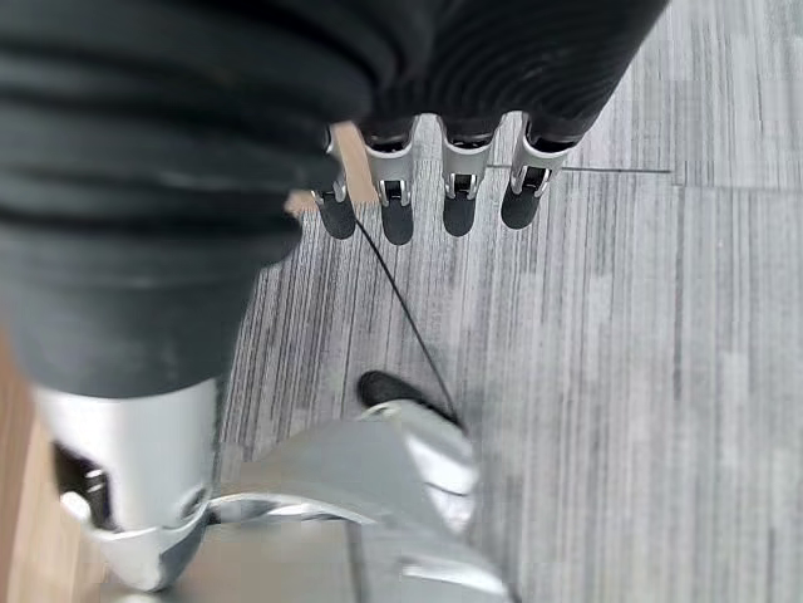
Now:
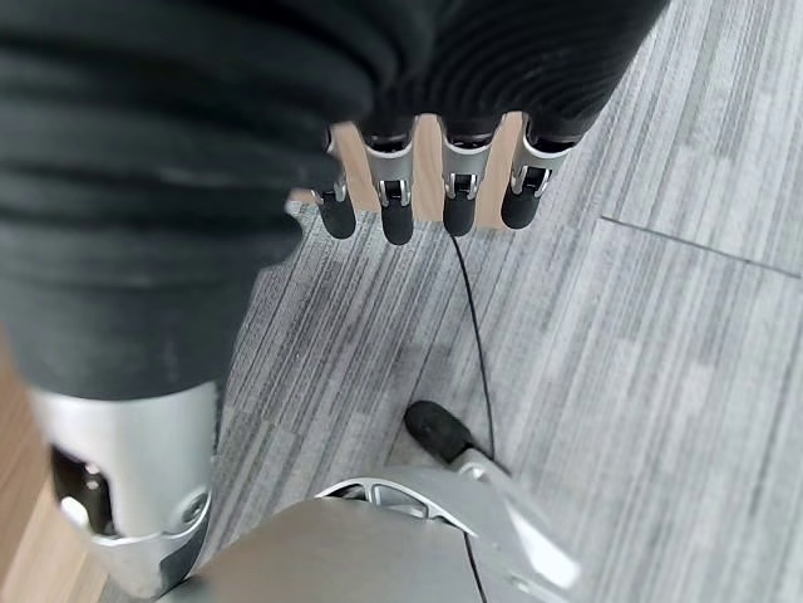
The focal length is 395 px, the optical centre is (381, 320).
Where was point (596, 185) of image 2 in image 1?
hidden
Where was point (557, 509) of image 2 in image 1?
[504, 443]
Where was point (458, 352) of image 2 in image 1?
[380, 325]
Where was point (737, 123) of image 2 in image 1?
hidden
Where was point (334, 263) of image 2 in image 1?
hidden
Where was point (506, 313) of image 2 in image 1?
[414, 276]
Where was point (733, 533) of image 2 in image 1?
[665, 419]
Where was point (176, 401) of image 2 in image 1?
on the gripper
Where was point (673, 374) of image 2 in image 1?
[575, 291]
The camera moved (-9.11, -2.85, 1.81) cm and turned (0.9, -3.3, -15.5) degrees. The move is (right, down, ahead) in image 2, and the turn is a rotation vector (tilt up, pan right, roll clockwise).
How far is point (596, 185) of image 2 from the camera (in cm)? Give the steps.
Match in image 1: hidden, so can't triangulate
Depth by eye ≈ 63.5 cm
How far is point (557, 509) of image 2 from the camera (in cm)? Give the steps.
Match in image 1: (504, 443)
Lens distortion: small
Without the rotation = (504, 443) rotated by (-0.9, 3.3, 15.5) degrees = (491, 484)
Disparity in x = 491 - 557 = -66 px
Pixels from centre = 491 - 381 = 110 px
Depth = (focal length * move right - pixels from centre * move ahead) / disparity = (395 * (-9.11) - 110 * 1.81) / (-66) = (-3598.45 - 199.1) / (-66) = -3797.55 / (-66) = 57.5 cm
